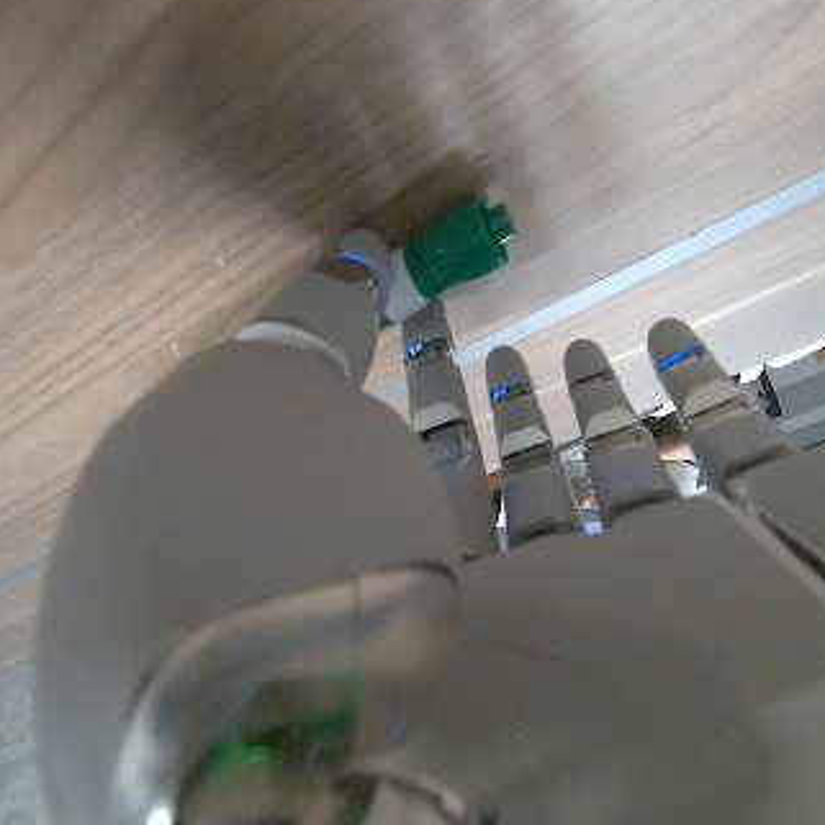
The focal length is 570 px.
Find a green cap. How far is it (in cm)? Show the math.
Position in the image: (453, 255)
Edges: (410, 268), (509, 219)
Size in the image = √((509 - 410)² + (268 - 219)²) = 110 px
Real size ≈ 2.7 cm
Depth = focal length × real size / size in the image = 570 × 2.7 / 110 = 14.0 cm
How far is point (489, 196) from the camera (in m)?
0.150
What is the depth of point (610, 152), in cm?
14.8
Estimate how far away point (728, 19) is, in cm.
11.9
